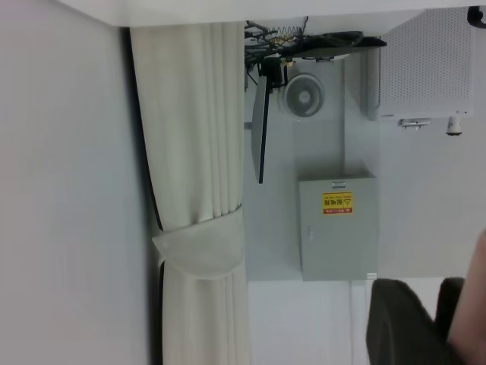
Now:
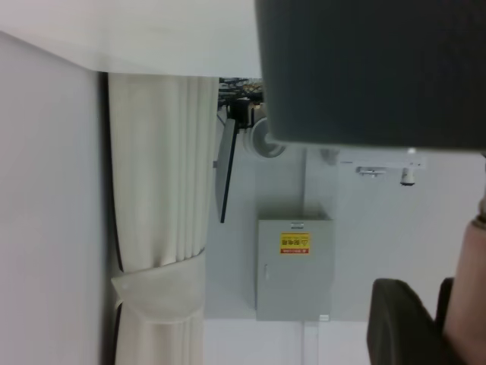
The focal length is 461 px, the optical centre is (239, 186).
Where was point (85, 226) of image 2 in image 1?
[120, 185]
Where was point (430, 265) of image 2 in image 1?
[481, 217]
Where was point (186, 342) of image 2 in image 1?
[229, 297]
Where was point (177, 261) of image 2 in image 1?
[214, 217]
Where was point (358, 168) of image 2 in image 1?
[400, 121]
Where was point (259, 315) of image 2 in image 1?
[305, 276]
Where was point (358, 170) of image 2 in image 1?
[401, 123]
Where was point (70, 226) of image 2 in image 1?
[104, 184]
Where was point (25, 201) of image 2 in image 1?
[55, 157]
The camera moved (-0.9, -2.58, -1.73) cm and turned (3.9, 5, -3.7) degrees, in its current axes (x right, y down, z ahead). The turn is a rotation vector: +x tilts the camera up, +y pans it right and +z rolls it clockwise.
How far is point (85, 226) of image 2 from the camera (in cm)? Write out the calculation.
Same point in image 1: (120, 185)
Lens distortion: small
Corrected for the turn = (120, 185) rotated by (-3.9, -5, 3.7) degrees = (75, 208)
Parallax in y = 208 - 226 = -18 px
Pixels from centre = 208 - 186 = 22 px
Depth = (focal length · move down - pixels from centre · move ahead) / parallax = (461 · (-2.58) - 22 · (-1.73)) / (-18) = (-1189.38 - (-38.06)) / (-18) = -1151.32 / (-18) = 64.0 cm
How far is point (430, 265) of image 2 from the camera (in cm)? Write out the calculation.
Same point in image 1: (481, 217)
Lens distortion: small
Corrected for the turn = (481, 217) rotated by (-3.9, -5, 3.7) degrees = (430, 261)
Parallax in y = 261 - 265 = -4 px, too small to triangulate
Depth by eye ≈ 276.0 cm
